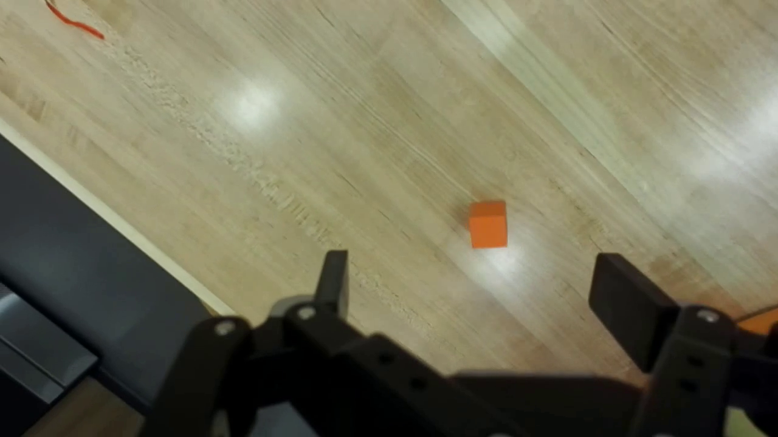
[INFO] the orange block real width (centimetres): 2.8
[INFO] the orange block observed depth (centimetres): 31.9
